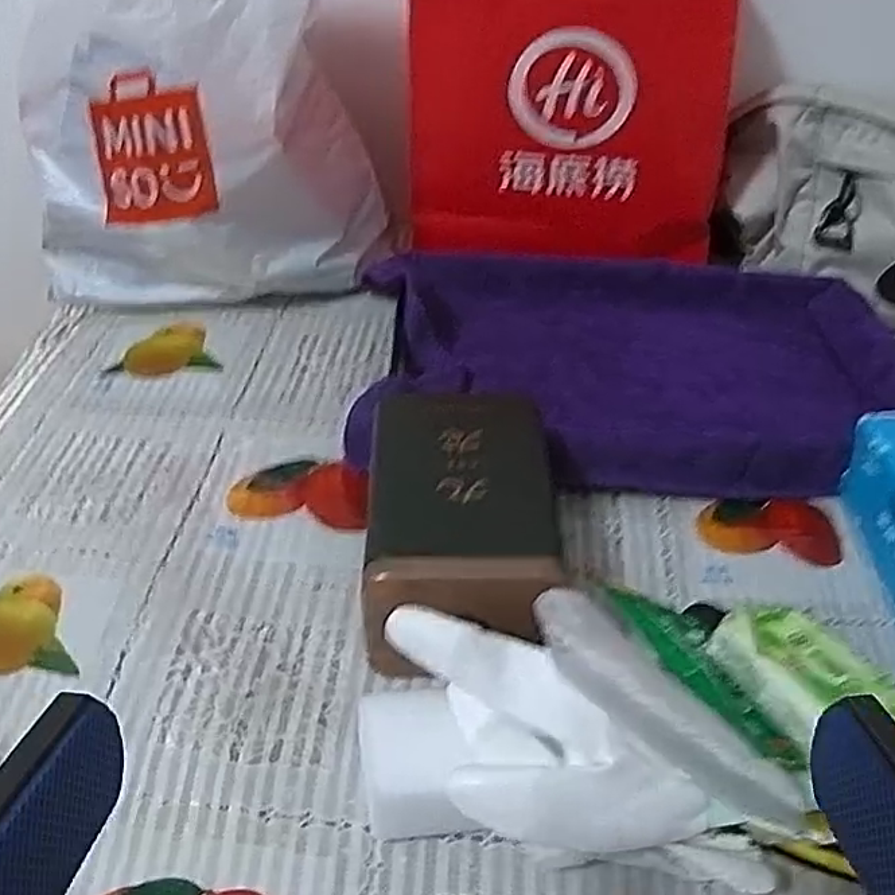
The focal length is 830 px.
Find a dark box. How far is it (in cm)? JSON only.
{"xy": [462, 518], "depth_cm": 33.1}
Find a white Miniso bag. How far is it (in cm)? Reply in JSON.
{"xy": [181, 84], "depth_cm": 44.2}
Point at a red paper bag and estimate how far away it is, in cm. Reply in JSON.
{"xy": [572, 76], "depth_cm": 51.8}
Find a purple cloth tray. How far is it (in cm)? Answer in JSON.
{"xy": [653, 370], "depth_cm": 52.9}
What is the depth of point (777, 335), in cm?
57.0
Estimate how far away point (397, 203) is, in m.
0.68
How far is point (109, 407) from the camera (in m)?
0.48
